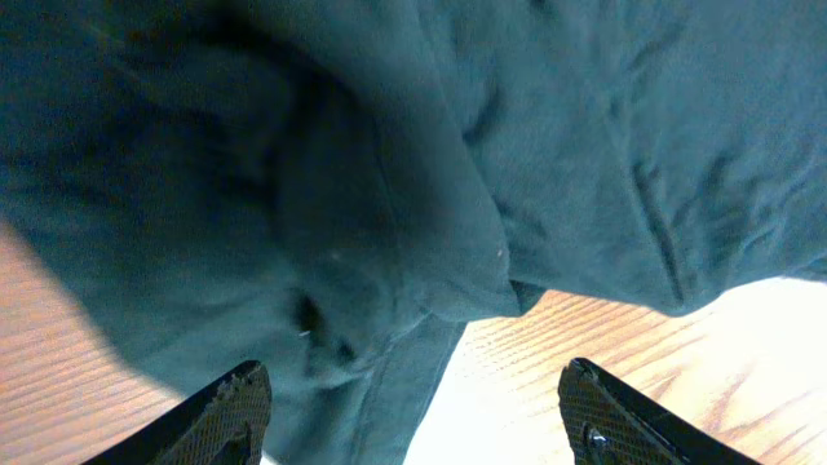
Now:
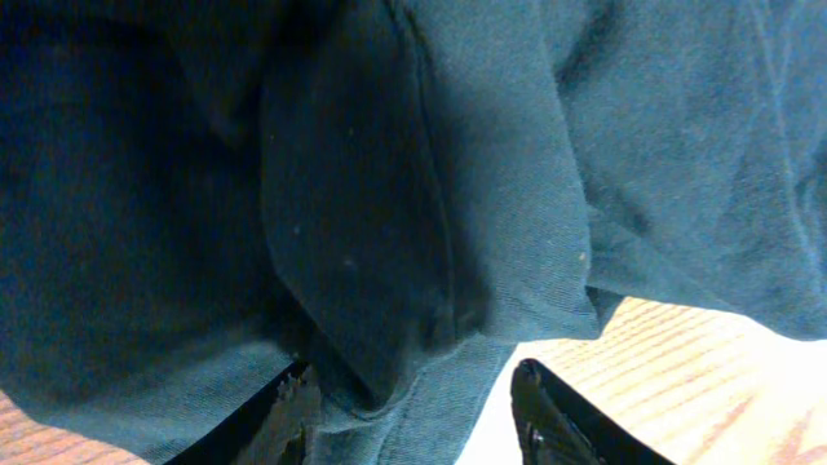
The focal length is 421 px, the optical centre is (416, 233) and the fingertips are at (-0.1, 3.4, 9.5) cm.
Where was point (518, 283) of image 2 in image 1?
[453, 270]
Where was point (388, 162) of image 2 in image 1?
[358, 188]
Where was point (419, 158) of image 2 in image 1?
[377, 187]
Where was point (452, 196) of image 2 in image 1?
[401, 209]
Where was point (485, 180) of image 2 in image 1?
[421, 198]
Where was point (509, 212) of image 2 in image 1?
[440, 219]
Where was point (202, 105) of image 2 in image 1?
[240, 159]
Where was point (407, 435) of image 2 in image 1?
[383, 394]
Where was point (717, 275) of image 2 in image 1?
[599, 265]
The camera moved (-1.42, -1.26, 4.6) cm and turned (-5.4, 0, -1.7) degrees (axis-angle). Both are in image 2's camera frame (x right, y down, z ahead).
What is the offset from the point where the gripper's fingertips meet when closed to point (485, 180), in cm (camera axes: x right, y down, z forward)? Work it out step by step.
Match in image 1: (421, 198)
Lens distortion: small
Without the rotation = (421, 198) rotated by (5.4, 0, 1.7) degrees = (423, 158)
Shift in x = 423 - 485 = -62 px
Pixels from centre = 423 - 416 = 7 px
Depth = (focal length * move right - pixels from centre * move ahead) / shift = (421 * (-1.42) - 7 * 4.6) / (-62) = (-597.82 - 32.2) / (-62) = -630.02 / (-62) = 10.2 cm
Right of the camera = (x - centre x) * depth / focal length = (485 - 416) * 10.2 / 421 = 1.7 cm
Down from the camera = (y - centre y) * depth / focal length = (180 - 233) * 10.2 / 421 = -1.3 cm
From the fingertips = (right, down, depth) - fingertips = (1.7, -1.3, 10.2) - (-0.1, 3.4, 9.5) = (1.8, -4.7, 0.7) cm
Between the fingers? no
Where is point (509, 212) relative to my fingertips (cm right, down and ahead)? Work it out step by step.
Match in image 1: (440, 219)
Lens distortion: small
Without the rotation = (440, 219) rotated by (5.4, 0, 1.7) degrees = (441, 180)
Shift in x = 441 - 509 = -68 px
Pixels from centre = 441 - 416 = 25 px
Depth = (focal length * move right - pixels from centre * move ahead) / shift = (421 * (-1.42) - 25 * 4.6) / (-68) = (-597.82 - 115) / (-68) = -712.82 / (-68) = 10.5 cm
Right of the camera = (x - centre x) * depth / focal length = (509 - 416) * 10.5 / 421 = 2.3 cm
Down from the camera = (y - centre y) * depth / focal length = (212 - 233) * 10.5 / 421 = -0.5 cm
From the fingertips = (right, down, depth) - fingertips = (2.3, -0.5, 10.5) - (-0.1, 3.4, 9.5) = (2.4, -3.9, 1.0) cm
Between the fingers? no
